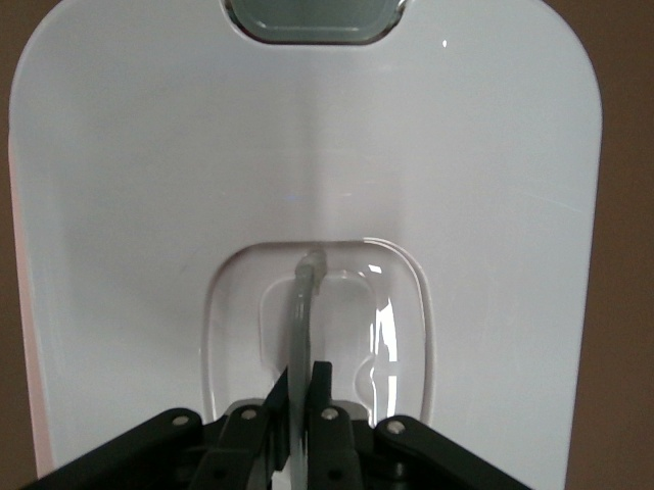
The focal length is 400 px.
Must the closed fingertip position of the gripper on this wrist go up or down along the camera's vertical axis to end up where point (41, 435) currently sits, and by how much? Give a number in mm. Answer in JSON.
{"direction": "down", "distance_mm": 32}

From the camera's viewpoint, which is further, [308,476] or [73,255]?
[73,255]

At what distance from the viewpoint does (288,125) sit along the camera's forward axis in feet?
0.595

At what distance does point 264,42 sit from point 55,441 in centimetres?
21.5

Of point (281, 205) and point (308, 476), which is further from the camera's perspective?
point (281, 205)

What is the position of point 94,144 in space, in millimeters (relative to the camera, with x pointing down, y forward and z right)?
(-48, 181, -109)

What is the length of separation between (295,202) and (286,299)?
0.156 ft

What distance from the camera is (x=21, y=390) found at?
20.9cm

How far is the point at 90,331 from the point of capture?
0.191 metres

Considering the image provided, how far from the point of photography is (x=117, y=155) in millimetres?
183

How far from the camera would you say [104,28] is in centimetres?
16.8

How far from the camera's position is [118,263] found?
190mm

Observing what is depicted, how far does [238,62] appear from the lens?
176 millimetres

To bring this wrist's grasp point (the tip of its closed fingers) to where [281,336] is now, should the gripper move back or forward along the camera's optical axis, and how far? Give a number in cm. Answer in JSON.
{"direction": "forward", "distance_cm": 3.2}

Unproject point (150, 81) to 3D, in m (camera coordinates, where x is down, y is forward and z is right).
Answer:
(-0.076, 0.176, -0.081)

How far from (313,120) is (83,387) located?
17.0 centimetres

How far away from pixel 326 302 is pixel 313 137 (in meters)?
0.078

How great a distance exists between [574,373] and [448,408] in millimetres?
69

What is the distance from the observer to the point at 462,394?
20.1 cm

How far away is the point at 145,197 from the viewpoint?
187mm

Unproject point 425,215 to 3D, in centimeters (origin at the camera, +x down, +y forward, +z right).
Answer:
(-1.6, 19.0, 4.6)

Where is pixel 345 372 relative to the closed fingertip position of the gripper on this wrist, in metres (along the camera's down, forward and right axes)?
(-0.002, 0.031, 0.018)

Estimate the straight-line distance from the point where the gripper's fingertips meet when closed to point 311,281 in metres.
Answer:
0.049

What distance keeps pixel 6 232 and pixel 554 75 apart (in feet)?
0.875

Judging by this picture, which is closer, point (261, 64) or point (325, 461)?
point (325, 461)
